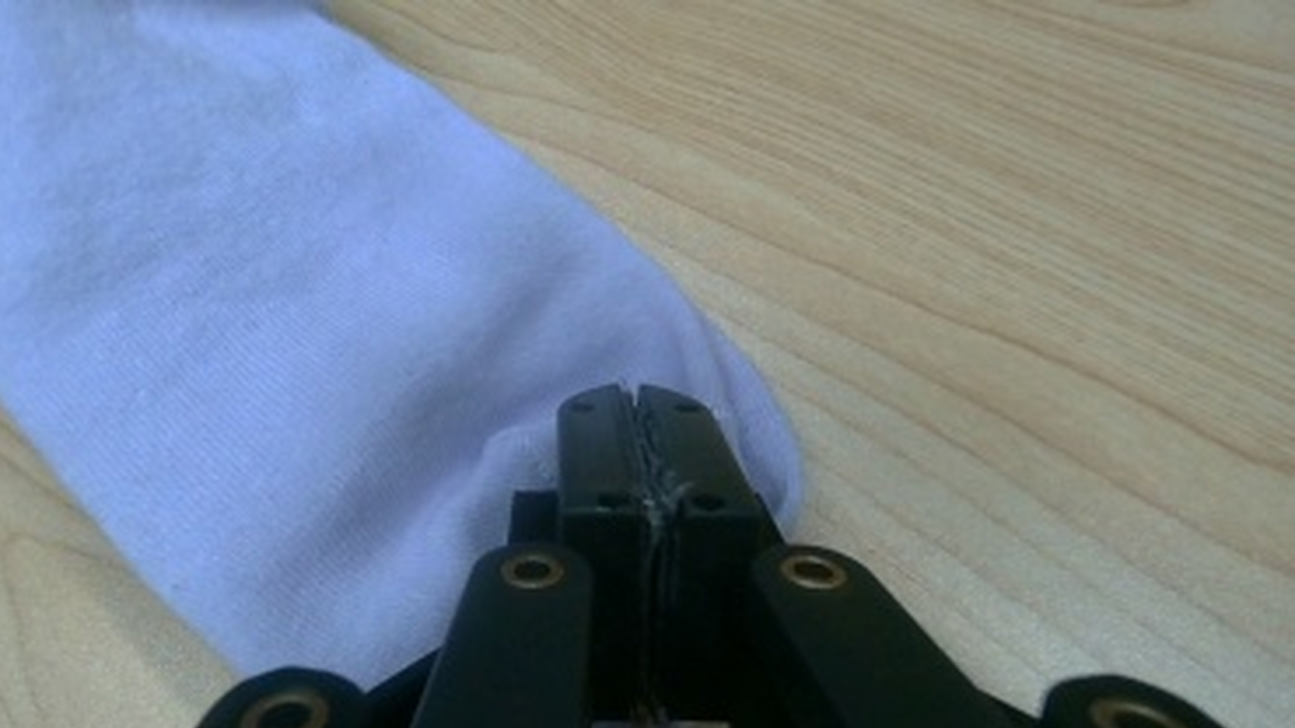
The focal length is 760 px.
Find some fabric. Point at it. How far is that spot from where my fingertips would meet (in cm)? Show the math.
Where the fingertips would meet: pixel (612, 463), depth: about 11.2 cm
Fabric: pixel (288, 302), depth: about 11.3 cm
Forward = object depth - fingertip depth = 11.3 - 11.2 = 0.1 cm
Right of the fingertips: about -4.8 cm
Down from the fingertips: about -2.4 cm
Straight-line distance = sqrt(forward^2 + right^2 + down^2) = sqrt(0.1^2 + (-4.8)^2 + (-2.4)^2) = 5.4 cm
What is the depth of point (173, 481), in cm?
9.7
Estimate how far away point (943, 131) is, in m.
0.14
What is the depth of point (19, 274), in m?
0.11
